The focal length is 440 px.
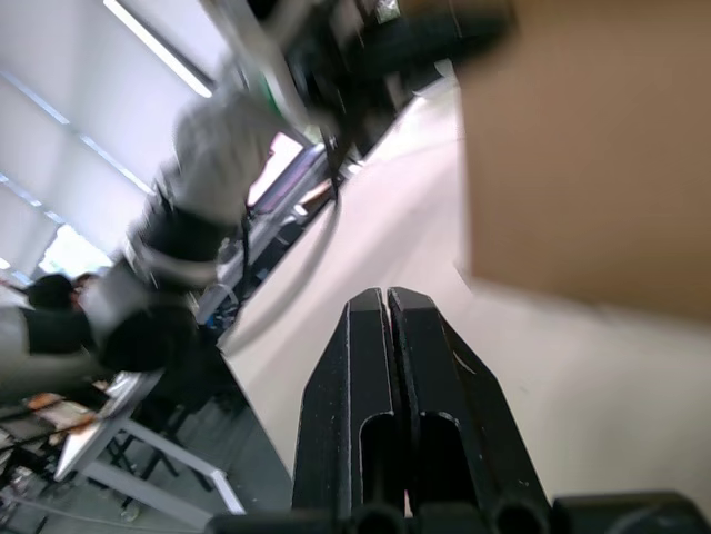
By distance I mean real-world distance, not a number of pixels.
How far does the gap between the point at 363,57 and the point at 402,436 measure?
0.163 m

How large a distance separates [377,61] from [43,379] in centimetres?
29.7

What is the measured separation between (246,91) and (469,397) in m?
0.230

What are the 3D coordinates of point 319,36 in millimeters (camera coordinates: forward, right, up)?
(183, -13, 96)

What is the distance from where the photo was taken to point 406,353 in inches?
2.79

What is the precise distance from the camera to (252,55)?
0.183m

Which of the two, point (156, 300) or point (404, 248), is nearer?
point (156, 300)

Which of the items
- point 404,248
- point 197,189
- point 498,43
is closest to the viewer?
point 498,43

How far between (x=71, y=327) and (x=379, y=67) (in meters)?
0.265

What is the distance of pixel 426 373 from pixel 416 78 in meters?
0.141

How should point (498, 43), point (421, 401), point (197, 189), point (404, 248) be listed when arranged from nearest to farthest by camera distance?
point (421, 401)
point (498, 43)
point (197, 189)
point (404, 248)

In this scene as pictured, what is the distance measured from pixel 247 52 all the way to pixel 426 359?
0.533 ft

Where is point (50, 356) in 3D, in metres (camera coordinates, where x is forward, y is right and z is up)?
(0.298, -0.204, -0.061)

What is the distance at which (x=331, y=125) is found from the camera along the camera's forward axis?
19.3cm

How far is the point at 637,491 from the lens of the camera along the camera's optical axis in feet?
0.508

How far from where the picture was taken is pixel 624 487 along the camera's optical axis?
0.158 m

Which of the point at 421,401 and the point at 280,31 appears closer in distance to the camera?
the point at 421,401

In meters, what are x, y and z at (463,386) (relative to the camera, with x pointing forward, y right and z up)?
(0.066, 0.017, -0.018)

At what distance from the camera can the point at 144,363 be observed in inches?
11.84

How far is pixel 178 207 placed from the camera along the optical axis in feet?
0.920

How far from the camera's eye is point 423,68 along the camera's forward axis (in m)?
0.167

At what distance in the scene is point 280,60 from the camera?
187 mm

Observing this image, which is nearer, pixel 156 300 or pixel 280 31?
pixel 280 31
